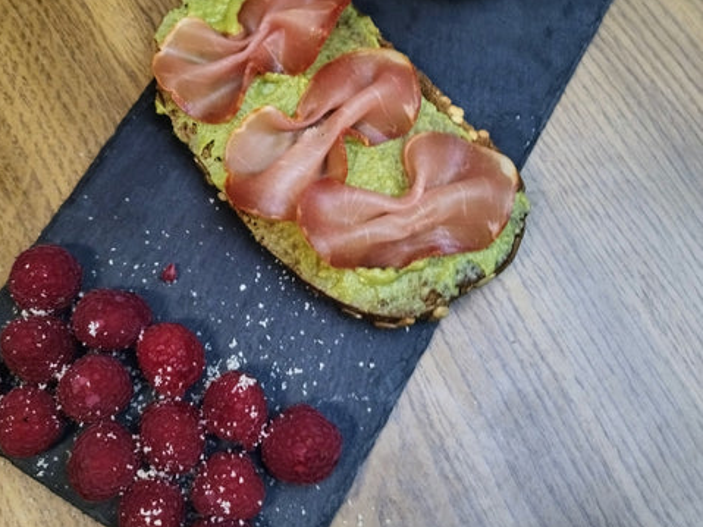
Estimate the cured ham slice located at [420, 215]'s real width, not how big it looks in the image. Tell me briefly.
Close to 33mm.
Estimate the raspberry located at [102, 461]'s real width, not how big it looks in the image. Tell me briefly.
My estimate is 23mm.
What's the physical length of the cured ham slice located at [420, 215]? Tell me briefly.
It's about 62mm long.
